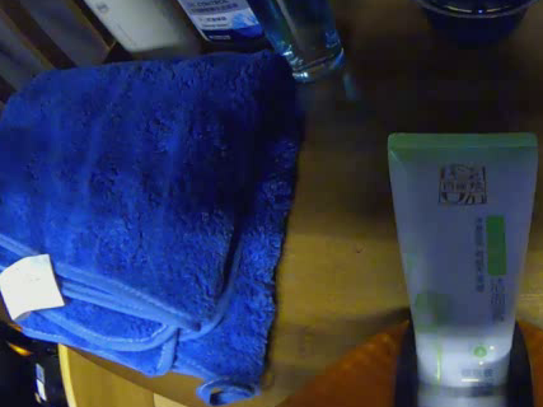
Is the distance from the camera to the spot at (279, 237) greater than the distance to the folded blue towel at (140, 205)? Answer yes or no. yes
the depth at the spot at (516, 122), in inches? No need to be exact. 7
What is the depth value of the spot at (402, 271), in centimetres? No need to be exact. 17
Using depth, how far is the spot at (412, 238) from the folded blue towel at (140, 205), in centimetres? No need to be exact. 11
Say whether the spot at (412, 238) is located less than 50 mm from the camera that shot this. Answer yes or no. no
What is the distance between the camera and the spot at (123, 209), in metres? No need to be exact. 0.17
